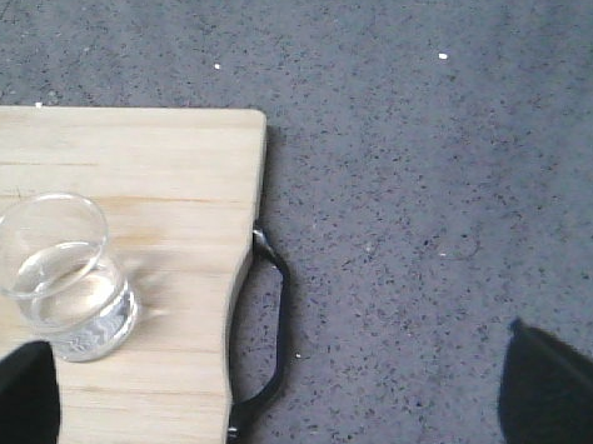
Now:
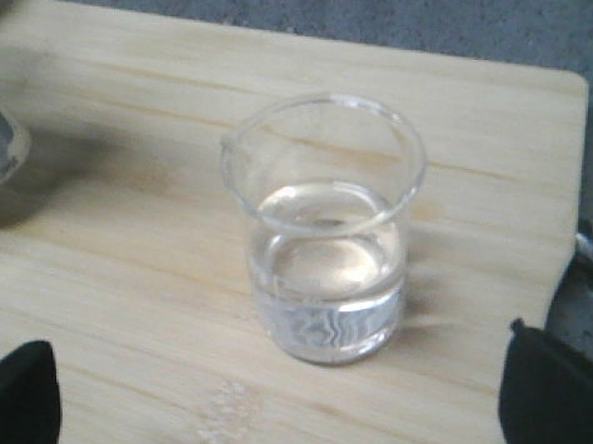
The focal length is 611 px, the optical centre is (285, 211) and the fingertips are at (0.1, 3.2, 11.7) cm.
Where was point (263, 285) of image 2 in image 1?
[35, 323]
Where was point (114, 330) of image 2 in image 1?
out of view
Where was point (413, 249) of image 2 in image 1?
[144, 267]
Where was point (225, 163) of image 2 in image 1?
out of view
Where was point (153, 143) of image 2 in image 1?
out of view
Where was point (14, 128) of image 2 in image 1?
out of view
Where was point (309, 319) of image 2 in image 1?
[71, 336]
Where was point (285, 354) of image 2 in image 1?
[64, 361]
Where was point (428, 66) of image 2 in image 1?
[154, 120]
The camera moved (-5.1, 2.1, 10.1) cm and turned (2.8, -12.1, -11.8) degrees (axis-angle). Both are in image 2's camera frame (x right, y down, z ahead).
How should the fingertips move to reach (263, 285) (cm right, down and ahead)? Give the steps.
Match in image 1: (35, 323)
Lens distortion: small
With the camera's turn undone = (35, 323) rotated by (-2.8, 12.1, 11.8) degrees = (154, 308)
Disparity in x = 154 - 263 = -109 px
Pixels from centre = 154 - 285 = -131 px
Depth = (focal length * move right - pixels from centre * move ahead) / disparity = (611 * (-5.1) - (-131) * 10.1) / (-109) = (-3116.1 - (-1323.1)) / (-109) = -1793 / (-109) = 16.4 cm
Right of the camera = (x - centre x) * depth / focal length = (263 - 285) * 16.4 / 611 = -0.6 cm
Down from the camera = (y - centre y) * depth / focal length = (285 - 211) * 16.4 / 611 = 2.0 cm
From the fingertips = (right, down, depth) - fingertips = (-0.6, 2.0, 16.4) - (0.1, 3.2, 11.7) = (-0.7, -1.2, 4.7) cm
Would the fingertips close on that exact spot? no
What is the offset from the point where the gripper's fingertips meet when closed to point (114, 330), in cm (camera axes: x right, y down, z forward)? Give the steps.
Match in image 1: out of view, so can't triangulate
Depth by eye ~ 18.8 cm
Right of the camera = (x - centre x) * depth / focal length = (114 - 285) * 18.8 / 611 = -5.3 cm
Down from the camera = (y - centre y) * depth / focal length = (330 - 211) * 18.8 / 611 = 3.7 cm
From the fingertips = (right, down, depth) - fingertips = (-5.3, 3.7, 18.8) - (0.1, 3.2, 11.7) = (-5.4, 0.5, 7.1) cm
Would the fingertips close on that exact spot? no
